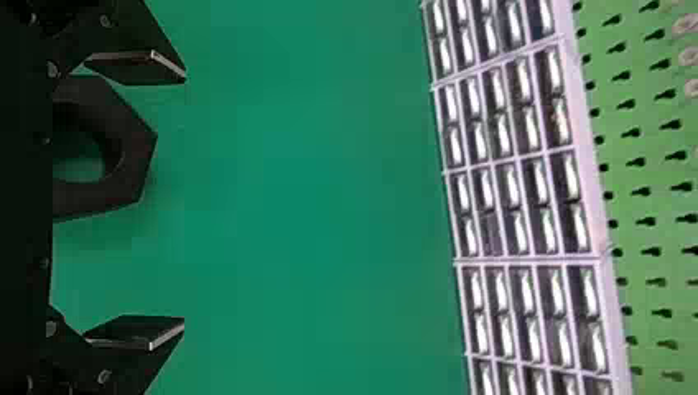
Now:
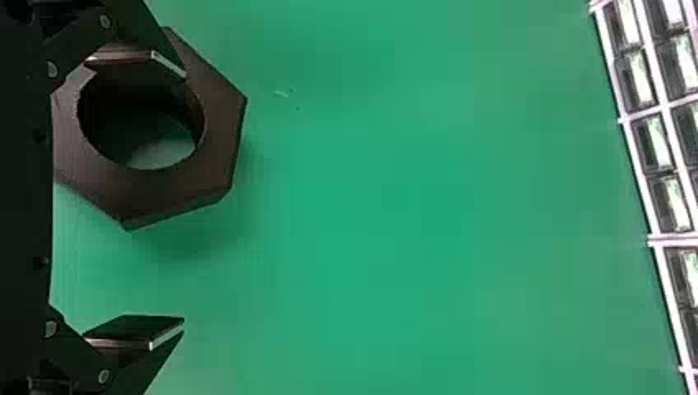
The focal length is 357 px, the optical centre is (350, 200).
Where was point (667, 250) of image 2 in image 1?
[464, 269]
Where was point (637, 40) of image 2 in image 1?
[455, 118]
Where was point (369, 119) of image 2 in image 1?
[251, 155]
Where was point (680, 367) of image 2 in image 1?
[465, 352]
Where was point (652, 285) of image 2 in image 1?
[453, 294]
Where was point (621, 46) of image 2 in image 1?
[446, 120]
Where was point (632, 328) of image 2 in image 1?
[436, 324]
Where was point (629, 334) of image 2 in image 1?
[433, 329]
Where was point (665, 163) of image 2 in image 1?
[466, 207]
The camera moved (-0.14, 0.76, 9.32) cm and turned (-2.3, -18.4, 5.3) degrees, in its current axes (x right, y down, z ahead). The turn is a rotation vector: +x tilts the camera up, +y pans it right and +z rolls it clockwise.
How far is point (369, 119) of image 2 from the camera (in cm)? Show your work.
Same point in image 1: (251, 155)
Lens distortion: small
Without the rotation = (251, 155) rotated by (2.3, 18.4, -5.3) degrees = (363, 146)
Parallax in y = 146 − 119 = 27 px
Pixels from centre = 146 − 200 = -54 px
Depth = (focal length × move down − pixels from centre × move ahead) ÷ parallax = (357 × 0.76 − (-54) × 9.32) ÷ 27 = (271.32 − (-503.28)) ÷ 27 = 774.6 ÷ 27 = 28.7 cm
